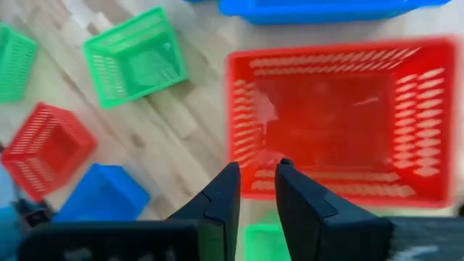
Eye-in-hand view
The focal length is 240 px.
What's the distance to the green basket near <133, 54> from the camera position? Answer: 41.8 centimetres
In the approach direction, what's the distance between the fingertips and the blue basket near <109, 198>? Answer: 27.9 centimetres
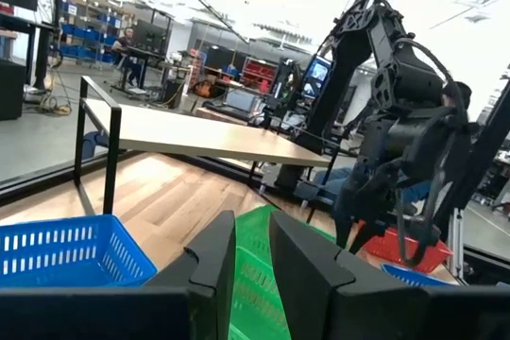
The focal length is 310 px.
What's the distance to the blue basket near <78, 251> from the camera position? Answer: 33.7 centimetres
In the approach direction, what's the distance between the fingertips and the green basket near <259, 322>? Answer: 16.5 centimetres
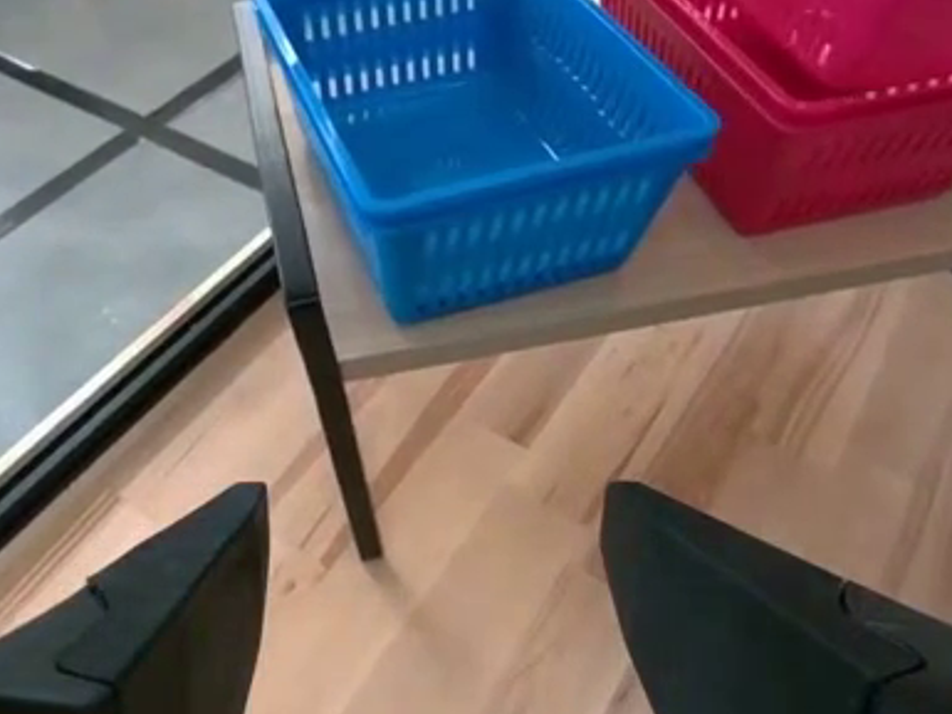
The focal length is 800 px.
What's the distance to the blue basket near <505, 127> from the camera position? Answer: 33.2 centimetres
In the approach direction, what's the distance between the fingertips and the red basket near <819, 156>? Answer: 18.0 centimetres
